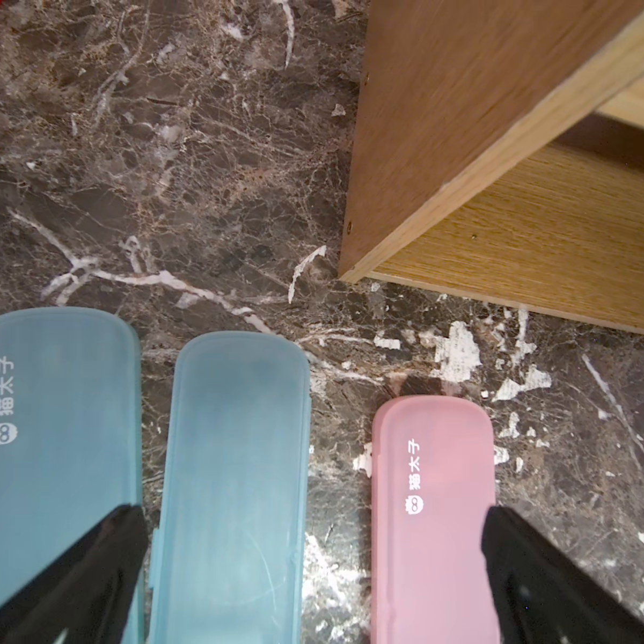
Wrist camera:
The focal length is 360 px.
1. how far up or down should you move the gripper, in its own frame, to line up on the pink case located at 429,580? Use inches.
Down by 5.0 in
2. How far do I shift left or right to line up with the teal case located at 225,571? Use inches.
Left by 1.8 in
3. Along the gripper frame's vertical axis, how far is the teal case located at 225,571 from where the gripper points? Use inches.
Down by 4.0 in
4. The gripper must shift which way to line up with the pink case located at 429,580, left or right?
Right
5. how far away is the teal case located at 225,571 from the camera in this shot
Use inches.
7.3 in
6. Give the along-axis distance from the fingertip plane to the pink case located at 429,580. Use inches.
2.3 in
